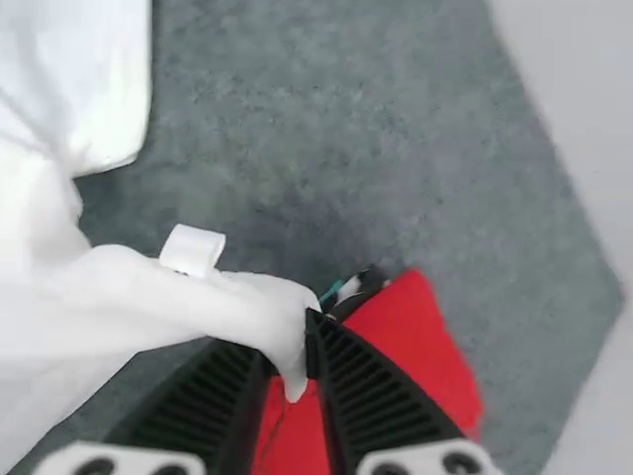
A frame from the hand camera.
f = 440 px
Q: How much is the distance from the red shirt at pixel x=405, y=336 to point x=339, y=339? No need to be exact. Say it as you would aloud.
A: Fifteen centimetres.
Q: how far away is the red shirt at pixel x=405, y=336 from the camera in this shot
No need to be exact. Say it as you would aloud.
A: Twenty-five centimetres.
Q: How far is point x=99, y=159 located from point x=308, y=37? No need to be exact. Say it as you would aloud.
A: Fourteen centimetres.
Q: Who's farther from the camera here, point x=99, y=159 or point x=606, y=408?
A: Point x=606, y=408.
Q: Point x=468, y=186: more than 60 centimetres from the lens or not? Write 1 for yes and 0 for no.
A: 0
Q: How far is point x=468, y=186 away from point x=176, y=66? No need to be exact. Say it as you would aloud.
A: Twenty-four centimetres.
Q: How far are point x=606, y=408 and point x=333, y=382 from each other? No need to be exact. Say it as you would aloud.
A: Fifty centimetres.
